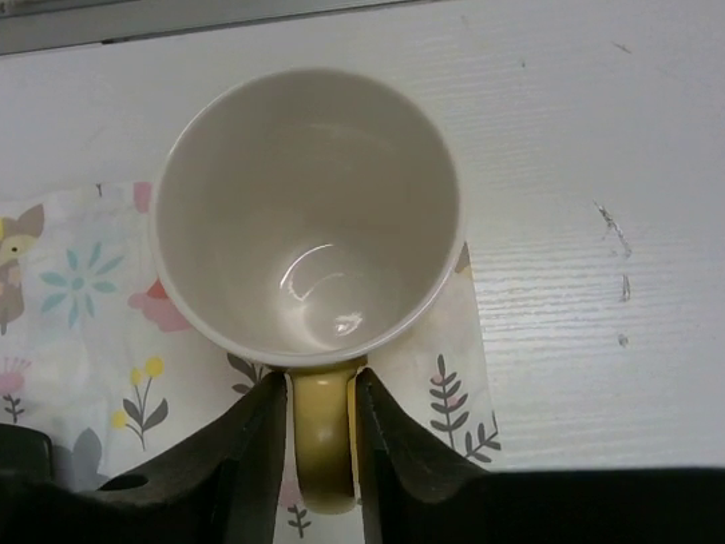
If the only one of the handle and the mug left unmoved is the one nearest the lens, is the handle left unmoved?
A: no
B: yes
B
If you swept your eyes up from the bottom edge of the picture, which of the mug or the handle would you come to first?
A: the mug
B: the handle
B
